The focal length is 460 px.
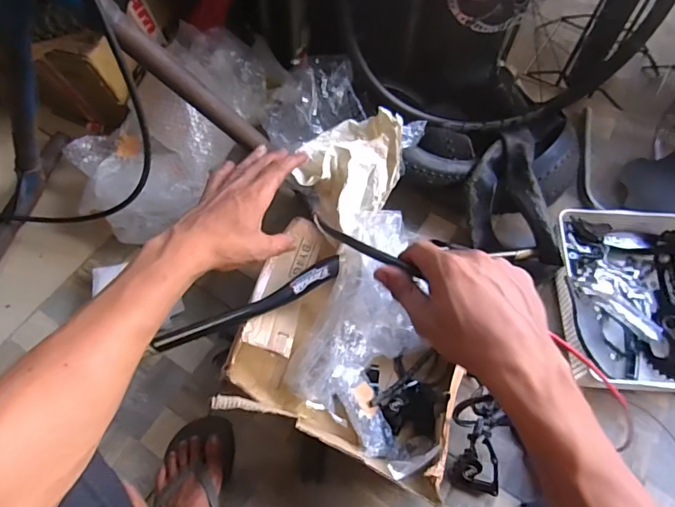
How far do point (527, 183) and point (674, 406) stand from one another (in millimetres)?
462

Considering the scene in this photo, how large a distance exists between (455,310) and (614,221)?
30.33 inches

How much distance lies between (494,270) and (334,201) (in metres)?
0.430

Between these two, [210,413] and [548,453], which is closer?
[548,453]

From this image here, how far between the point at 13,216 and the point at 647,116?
1.453 meters

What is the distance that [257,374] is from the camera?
771 millimetres

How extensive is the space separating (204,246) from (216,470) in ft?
1.640

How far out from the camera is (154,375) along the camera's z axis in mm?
842

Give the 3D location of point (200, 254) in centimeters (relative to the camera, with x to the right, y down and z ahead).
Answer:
(-12.1, 0.1, 41.3)

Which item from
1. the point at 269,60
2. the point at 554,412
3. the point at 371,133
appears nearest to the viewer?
the point at 554,412

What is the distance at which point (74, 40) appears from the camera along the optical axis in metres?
0.881

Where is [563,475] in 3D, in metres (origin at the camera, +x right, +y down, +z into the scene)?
(0.151, 0.148, 0.319)

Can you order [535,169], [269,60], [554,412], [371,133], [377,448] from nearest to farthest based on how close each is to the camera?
[554,412] → [377,448] → [371,133] → [535,169] → [269,60]

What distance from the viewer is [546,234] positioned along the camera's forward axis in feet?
2.905

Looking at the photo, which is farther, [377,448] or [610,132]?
[610,132]

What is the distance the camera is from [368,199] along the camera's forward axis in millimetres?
779

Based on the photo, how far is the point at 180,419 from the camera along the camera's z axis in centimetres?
82.9

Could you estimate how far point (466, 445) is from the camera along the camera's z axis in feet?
2.541

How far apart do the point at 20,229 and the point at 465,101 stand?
0.985 meters

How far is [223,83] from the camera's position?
0.895 m

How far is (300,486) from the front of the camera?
75.1 cm

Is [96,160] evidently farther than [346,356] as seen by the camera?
Yes

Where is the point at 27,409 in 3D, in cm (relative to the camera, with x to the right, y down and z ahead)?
(-20.0, 10.0, 30.8)
